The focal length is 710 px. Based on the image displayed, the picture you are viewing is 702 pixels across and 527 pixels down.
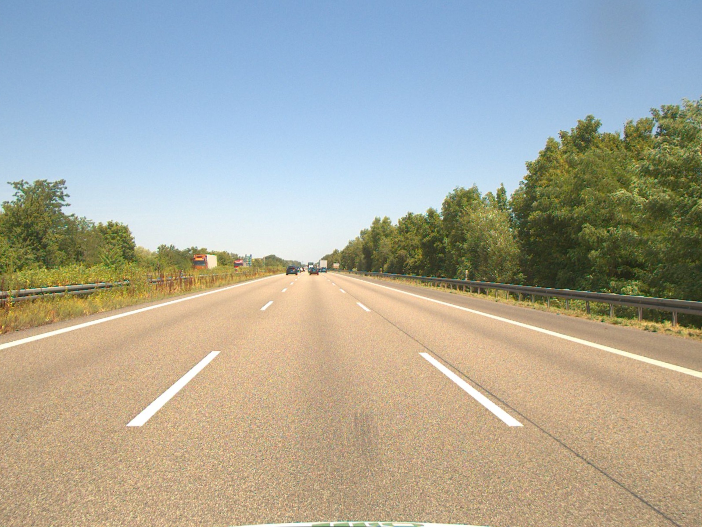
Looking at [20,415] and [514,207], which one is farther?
[514,207]

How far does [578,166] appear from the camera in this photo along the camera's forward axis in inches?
1383

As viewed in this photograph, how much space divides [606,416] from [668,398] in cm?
167

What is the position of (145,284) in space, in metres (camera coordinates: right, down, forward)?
(-9.57, 0.93, 32.66)

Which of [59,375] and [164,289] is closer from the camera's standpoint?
[59,375]

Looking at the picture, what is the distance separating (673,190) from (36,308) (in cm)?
2029

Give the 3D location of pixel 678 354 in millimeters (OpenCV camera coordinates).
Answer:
(6149, 1626, 13503)

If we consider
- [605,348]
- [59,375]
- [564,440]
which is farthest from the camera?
[605,348]

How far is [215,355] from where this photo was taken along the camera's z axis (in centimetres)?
1225

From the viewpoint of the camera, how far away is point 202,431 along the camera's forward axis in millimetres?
6676

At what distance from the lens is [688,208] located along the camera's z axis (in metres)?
22.4

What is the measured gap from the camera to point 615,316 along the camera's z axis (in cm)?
2314

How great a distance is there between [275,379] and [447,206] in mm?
48361

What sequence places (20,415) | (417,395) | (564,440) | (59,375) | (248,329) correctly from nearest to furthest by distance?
1. (564,440)
2. (20,415)
3. (417,395)
4. (59,375)
5. (248,329)

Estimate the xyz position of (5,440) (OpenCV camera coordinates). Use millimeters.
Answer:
(-3103, 1515, 6285)

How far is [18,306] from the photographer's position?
18387 mm

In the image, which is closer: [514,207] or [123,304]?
[123,304]

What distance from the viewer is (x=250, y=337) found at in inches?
603

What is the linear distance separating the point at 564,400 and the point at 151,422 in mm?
4751

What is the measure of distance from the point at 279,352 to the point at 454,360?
3113 millimetres

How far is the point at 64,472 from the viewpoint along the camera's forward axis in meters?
5.29

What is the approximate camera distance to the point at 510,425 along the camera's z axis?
23.3 feet

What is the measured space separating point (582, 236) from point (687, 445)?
1029 inches
